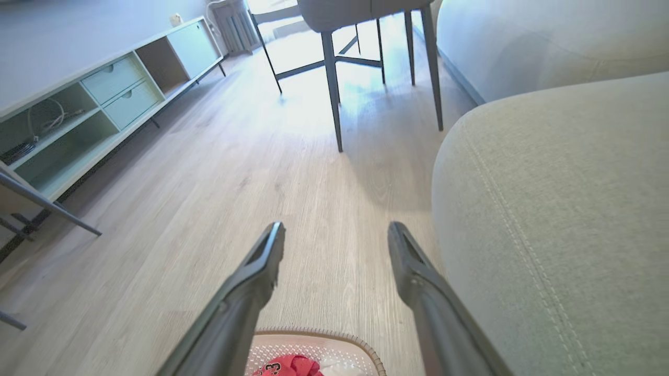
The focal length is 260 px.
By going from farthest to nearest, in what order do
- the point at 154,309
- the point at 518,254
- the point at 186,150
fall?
the point at 186,150 → the point at 154,309 → the point at 518,254

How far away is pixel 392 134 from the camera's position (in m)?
1.047

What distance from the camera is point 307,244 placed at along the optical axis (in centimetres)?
74.7

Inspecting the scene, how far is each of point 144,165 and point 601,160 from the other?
1900 mm

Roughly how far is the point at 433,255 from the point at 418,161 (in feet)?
1.243

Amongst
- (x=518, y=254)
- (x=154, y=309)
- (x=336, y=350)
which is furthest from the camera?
(x=154, y=309)

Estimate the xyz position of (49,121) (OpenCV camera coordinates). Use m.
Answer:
(-1.521, -0.355, 1.318)

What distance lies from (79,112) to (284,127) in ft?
3.831

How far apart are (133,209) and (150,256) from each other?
0.417 metres

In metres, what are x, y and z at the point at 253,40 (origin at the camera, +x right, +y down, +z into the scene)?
(-1.090, -1.989, 3.478)

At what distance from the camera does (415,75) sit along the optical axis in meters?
1.415

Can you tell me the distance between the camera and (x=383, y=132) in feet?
3.532

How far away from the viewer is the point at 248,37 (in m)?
3.428

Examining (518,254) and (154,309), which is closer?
(518,254)

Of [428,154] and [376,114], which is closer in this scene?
[428,154]

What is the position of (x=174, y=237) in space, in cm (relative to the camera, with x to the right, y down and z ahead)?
(-58.0, 18.4, 93.4)

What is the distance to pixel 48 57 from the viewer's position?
4.934 ft

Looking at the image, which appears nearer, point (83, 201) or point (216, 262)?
point (216, 262)

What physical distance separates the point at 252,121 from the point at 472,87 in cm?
118.3

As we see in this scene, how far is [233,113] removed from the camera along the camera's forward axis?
70.20 inches

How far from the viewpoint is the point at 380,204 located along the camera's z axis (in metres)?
0.786

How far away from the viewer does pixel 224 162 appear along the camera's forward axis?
1270 millimetres

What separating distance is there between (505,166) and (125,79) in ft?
6.719
